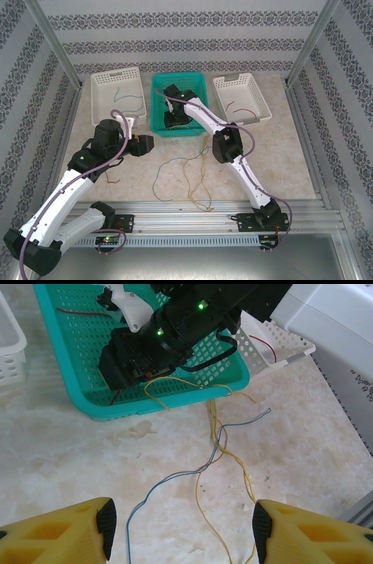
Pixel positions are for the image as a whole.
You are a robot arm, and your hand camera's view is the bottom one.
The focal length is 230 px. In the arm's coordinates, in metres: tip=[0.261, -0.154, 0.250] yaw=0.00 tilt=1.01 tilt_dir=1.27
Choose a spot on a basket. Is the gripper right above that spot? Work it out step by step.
Basket: pixel (70, 371)
Spot straight below the gripper: (102, 533)
Error right in the image ≈ -0.072 m
Error up in the image ≈ 0.148 m
Image right, in the arm's axes = (cos(yaw), sin(yaw)) = (cos(0.00), sin(0.00)) = (1.000, 0.000)
Image up, in the arm's axes = (-sin(yaw), cos(yaw)) = (0.000, 1.000)
Move = error right · image right + error up · image up = -0.072 · (1.000, 0.000) + 0.148 · (0.000, 1.000) = (-0.072, 0.148) m
New position = tip + move = (0.261, -0.154) + (-0.072, 0.148) = (0.189, -0.006) m
Distance to move = √((-0.072)² + 0.148²) = 0.165 m
Lined up (within 0.02 m)? 0.165 ≥ 0.02, so no
